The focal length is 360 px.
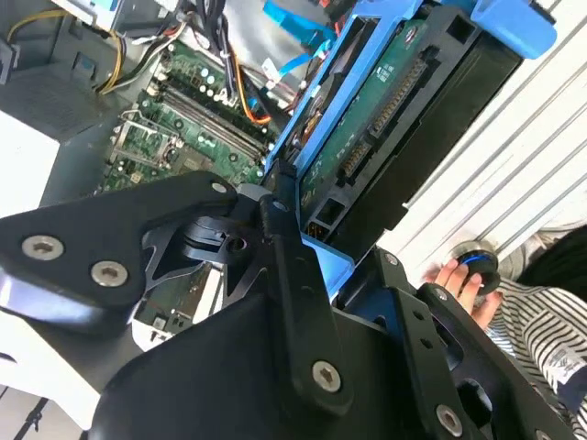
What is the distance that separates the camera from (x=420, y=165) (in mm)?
119

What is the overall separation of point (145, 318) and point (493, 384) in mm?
366

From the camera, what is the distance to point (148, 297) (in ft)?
1.342

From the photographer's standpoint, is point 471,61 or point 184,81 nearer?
point 471,61

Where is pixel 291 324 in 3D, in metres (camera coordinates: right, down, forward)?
(0.000, 0.022, 0.073)

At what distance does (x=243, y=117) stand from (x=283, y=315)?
0.373 meters

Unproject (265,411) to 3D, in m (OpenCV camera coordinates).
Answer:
(-0.005, 0.034, 0.063)

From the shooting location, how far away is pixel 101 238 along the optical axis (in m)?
0.076

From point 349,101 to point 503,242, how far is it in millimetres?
481

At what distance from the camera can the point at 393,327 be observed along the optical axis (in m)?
0.094

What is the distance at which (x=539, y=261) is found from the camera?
0.749 meters

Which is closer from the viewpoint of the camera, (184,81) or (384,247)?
(184,81)

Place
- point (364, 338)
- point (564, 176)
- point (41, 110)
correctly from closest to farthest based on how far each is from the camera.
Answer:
point (364, 338) < point (41, 110) < point (564, 176)

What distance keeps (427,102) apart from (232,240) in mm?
74

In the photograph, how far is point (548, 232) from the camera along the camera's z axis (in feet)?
2.442

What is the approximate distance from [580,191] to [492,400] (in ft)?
1.677

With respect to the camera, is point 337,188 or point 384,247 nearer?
point 337,188

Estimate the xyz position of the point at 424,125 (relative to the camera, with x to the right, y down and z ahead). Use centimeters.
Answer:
(4.1, -2.9, 11.3)

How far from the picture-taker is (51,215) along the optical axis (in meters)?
0.075

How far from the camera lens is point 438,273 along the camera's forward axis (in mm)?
519

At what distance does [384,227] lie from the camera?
130 mm

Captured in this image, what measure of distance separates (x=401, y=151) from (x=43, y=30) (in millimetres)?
425

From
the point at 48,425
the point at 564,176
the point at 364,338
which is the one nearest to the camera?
the point at 364,338
